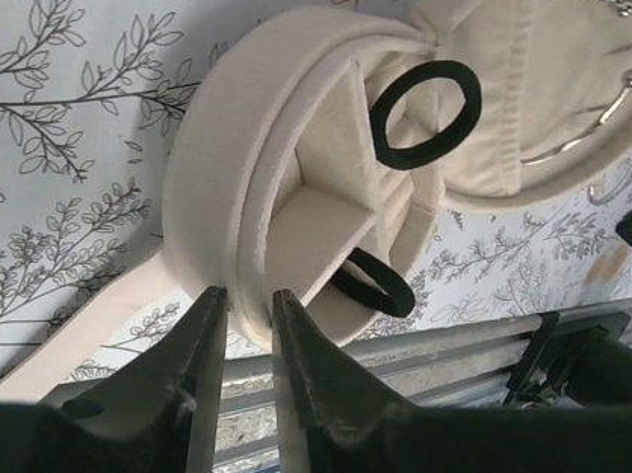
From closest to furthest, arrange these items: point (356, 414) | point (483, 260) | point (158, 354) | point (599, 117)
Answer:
point (356, 414) < point (158, 354) < point (599, 117) < point (483, 260)

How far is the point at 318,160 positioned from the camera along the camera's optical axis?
0.17 m

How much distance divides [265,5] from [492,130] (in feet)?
0.28

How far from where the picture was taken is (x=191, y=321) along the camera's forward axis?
0.382 feet

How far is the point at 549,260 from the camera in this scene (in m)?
0.40

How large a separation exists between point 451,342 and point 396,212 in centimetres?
18.1

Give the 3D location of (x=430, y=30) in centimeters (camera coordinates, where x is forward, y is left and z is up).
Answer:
(16.8, -3.2, 5.8)

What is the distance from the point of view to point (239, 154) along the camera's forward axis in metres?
0.14

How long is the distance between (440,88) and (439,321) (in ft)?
0.59

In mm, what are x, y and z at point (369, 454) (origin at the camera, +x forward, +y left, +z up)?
(44, -4, -16)

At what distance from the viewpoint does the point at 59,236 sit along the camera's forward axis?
15.0 cm

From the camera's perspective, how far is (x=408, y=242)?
0.691 ft

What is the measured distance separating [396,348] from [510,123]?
0.497ft

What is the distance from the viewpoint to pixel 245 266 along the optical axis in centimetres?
14.1

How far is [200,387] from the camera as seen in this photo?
0.291 feet

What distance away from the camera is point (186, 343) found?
10.2 centimetres

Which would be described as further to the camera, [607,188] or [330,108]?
[607,188]

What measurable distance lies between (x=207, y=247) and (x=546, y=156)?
0.13 m

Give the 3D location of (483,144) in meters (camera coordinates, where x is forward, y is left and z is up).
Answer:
(0.204, -0.056, 0.031)

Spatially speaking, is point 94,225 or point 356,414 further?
point 94,225

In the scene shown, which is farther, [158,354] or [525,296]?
[525,296]

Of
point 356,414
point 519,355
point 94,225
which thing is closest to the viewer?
point 356,414
